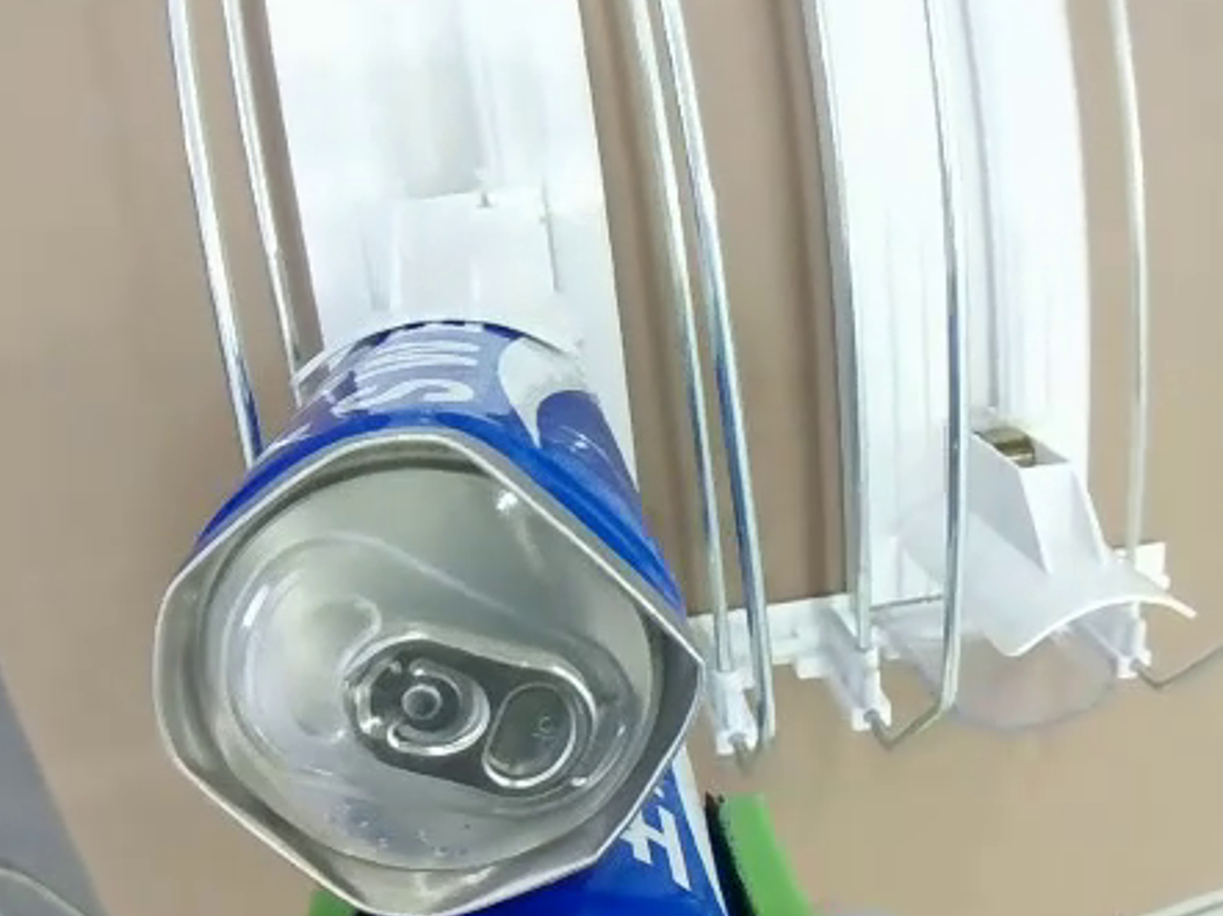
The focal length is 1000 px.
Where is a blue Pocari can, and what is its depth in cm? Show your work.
Location: (427, 662)
Endpoints: (247, 479), (661, 772)
Span in pixels = √((661 − 247)² + (772 − 479)²) = 507 px
Physical span ≈ 4.9 cm
Distance = focal length × physical span / span in pixels = 1000 × 4.9 / 507 = 9.7 cm
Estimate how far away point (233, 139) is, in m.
0.20
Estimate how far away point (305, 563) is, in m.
0.09
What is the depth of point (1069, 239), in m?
0.21
